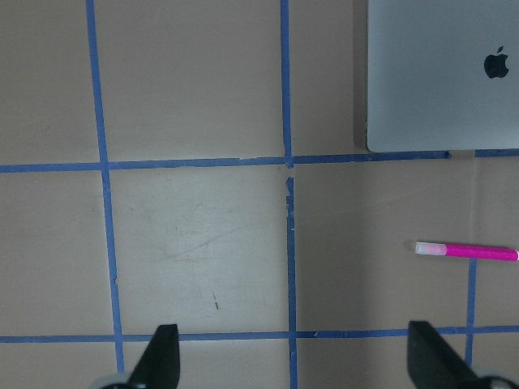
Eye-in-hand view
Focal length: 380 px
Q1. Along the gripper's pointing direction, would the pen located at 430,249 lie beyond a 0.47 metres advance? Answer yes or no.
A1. no

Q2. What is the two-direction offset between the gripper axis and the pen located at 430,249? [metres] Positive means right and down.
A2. (0.205, 0.049)

